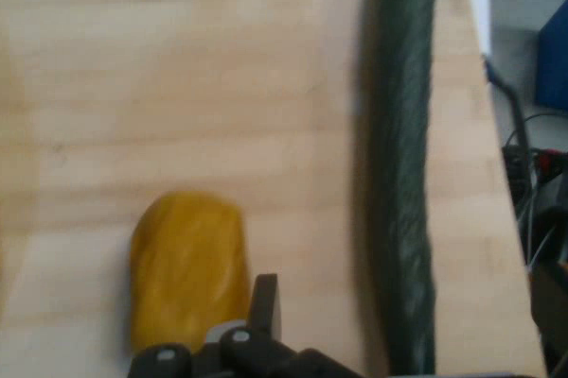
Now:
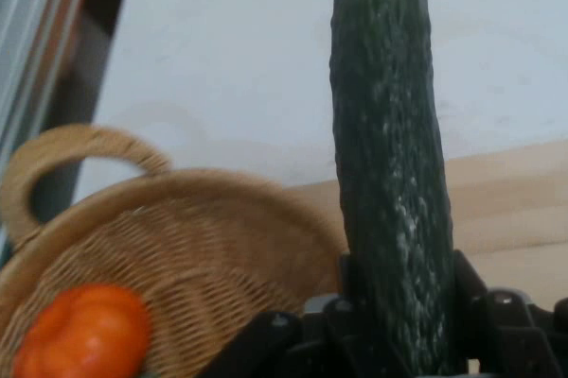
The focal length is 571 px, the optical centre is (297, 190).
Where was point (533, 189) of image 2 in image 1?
out of view
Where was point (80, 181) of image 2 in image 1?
out of view
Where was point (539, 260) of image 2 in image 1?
[139, 22]
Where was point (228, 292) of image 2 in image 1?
out of view
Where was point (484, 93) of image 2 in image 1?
out of view
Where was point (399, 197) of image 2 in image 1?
out of view
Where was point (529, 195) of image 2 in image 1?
out of view
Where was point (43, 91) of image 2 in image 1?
out of view
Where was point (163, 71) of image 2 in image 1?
out of view
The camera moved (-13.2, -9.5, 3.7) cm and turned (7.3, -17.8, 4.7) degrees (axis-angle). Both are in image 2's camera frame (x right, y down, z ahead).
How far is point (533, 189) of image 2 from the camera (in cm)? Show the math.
In image 1: out of view, so can't triangulate
Estimated depth ≈ 36.2 cm
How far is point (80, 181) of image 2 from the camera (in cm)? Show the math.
In image 1: out of view, so can't triangulate
Estimated depth ≈ 44.6 cm
